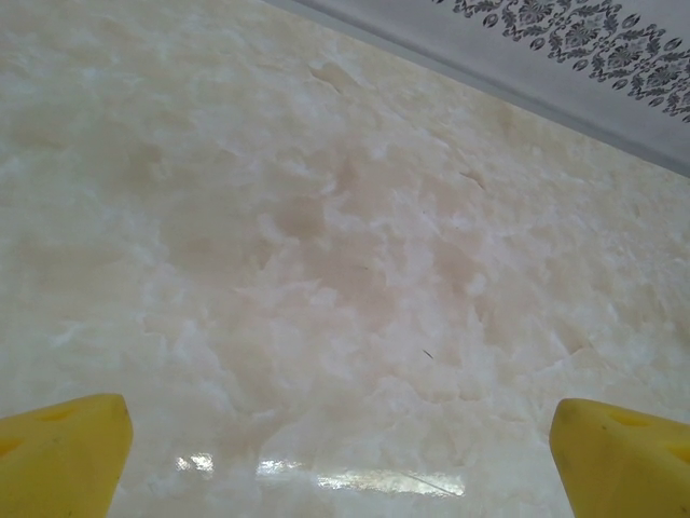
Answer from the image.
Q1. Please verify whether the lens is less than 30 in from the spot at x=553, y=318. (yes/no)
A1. Yes

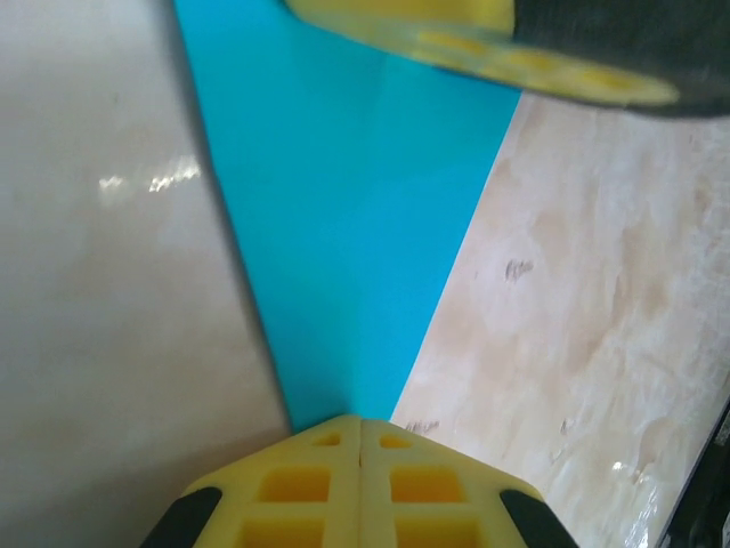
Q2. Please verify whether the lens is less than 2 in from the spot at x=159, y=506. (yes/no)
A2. No

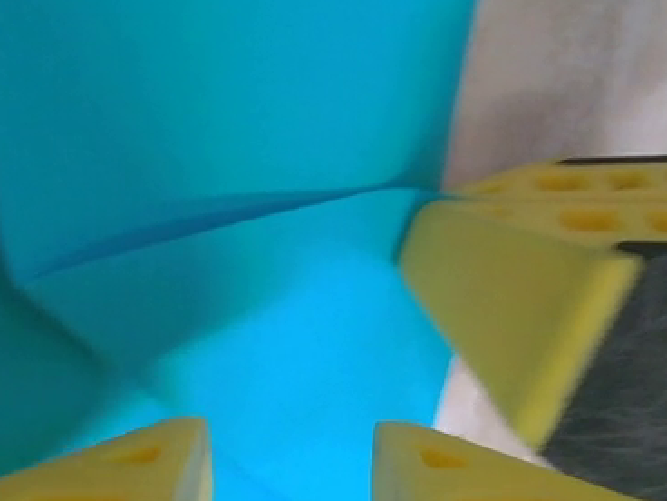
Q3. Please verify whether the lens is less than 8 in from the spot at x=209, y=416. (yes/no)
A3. Yes

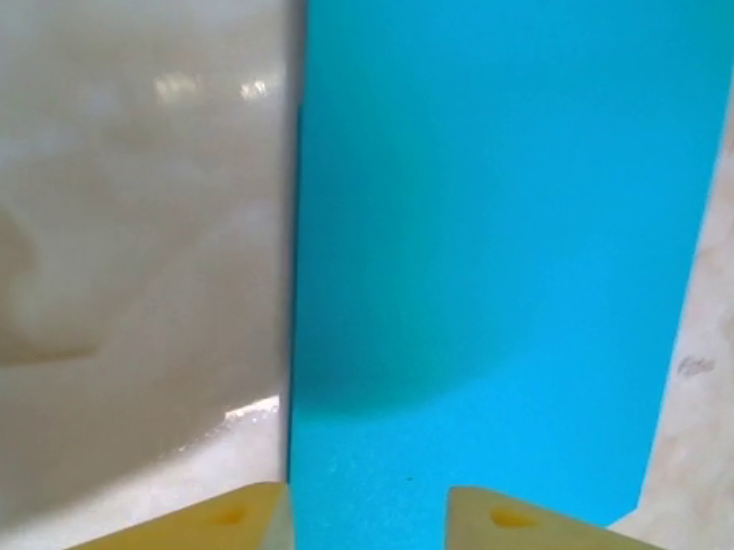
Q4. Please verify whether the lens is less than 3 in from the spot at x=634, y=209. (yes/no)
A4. No

